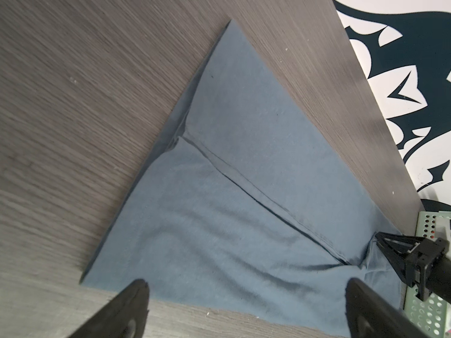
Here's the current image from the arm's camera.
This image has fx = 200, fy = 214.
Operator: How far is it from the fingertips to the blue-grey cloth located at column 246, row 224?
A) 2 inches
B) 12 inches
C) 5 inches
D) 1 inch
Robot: C
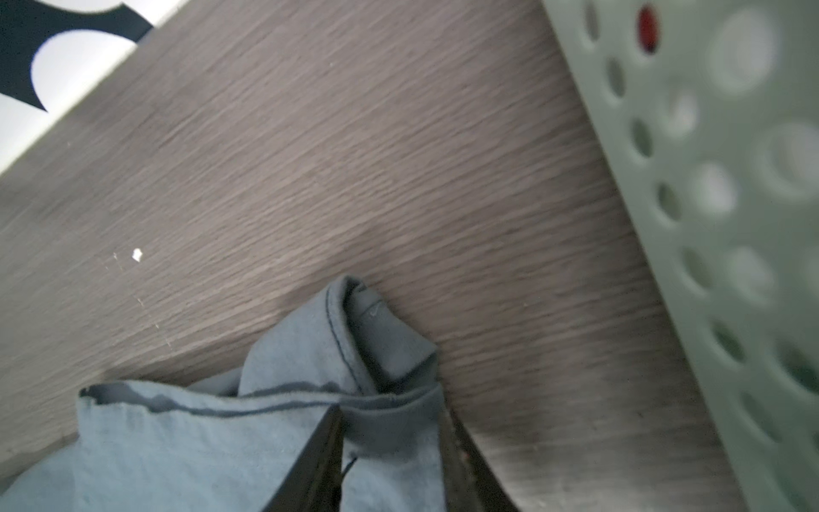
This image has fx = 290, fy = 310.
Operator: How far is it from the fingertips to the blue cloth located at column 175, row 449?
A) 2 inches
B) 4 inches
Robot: B
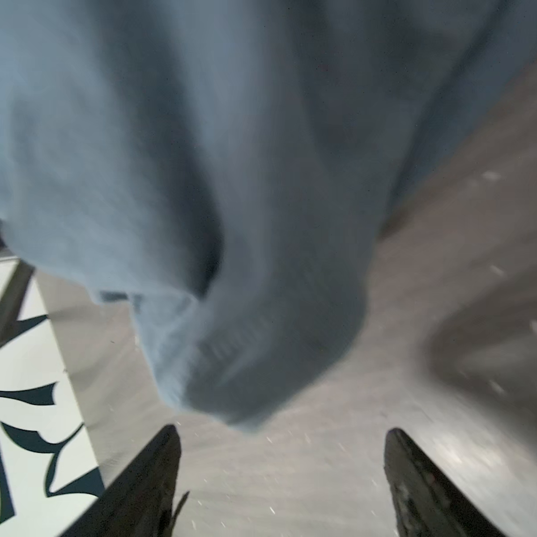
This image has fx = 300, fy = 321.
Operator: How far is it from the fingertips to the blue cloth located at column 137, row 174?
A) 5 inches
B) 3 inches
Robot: B
